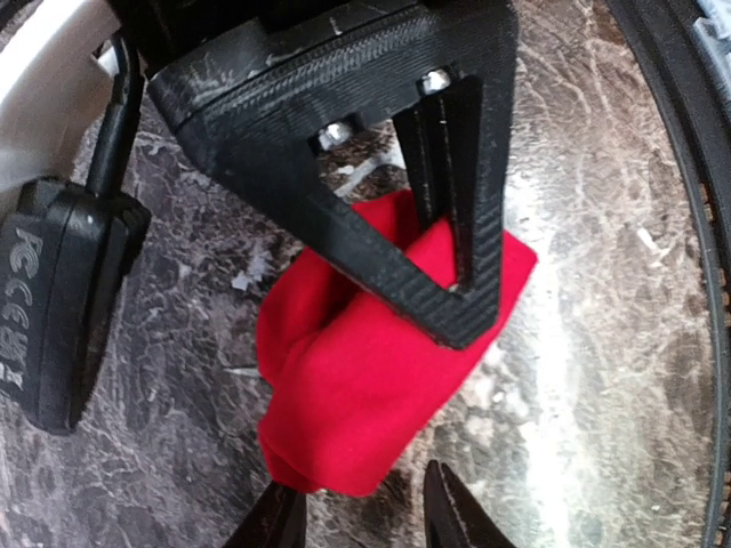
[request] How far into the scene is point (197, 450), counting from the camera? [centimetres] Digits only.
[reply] 12.6
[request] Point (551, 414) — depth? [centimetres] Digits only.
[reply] 11.2
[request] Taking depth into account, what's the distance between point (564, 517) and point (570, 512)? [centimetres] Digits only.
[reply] 0.3
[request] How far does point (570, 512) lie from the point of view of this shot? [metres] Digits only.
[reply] 0.104
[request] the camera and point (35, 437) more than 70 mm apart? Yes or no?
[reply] yes
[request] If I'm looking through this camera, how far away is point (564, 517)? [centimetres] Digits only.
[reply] 10.4
